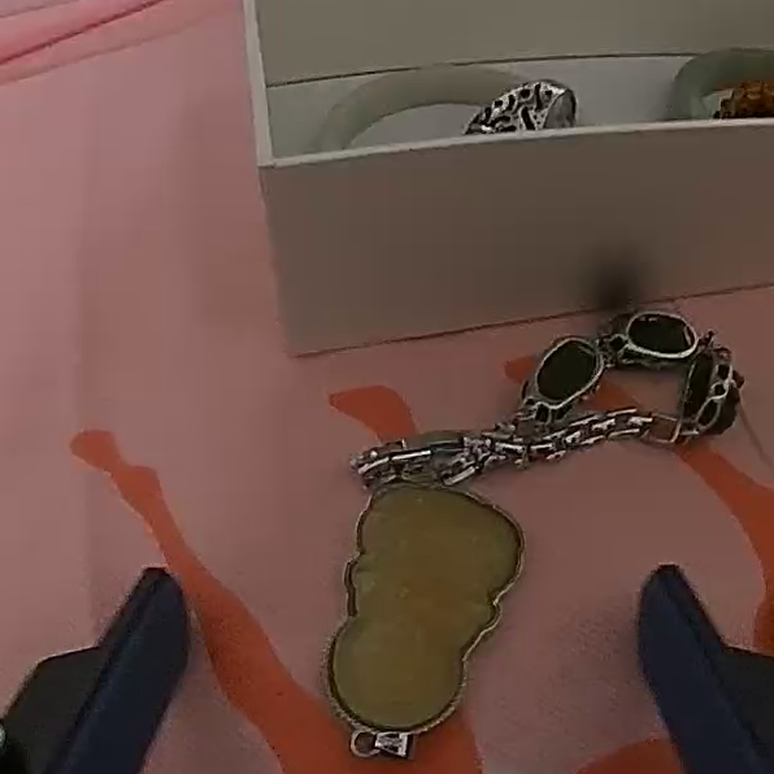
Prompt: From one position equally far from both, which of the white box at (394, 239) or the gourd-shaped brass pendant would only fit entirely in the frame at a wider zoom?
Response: the white box

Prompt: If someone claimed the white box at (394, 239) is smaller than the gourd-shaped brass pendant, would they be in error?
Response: yes

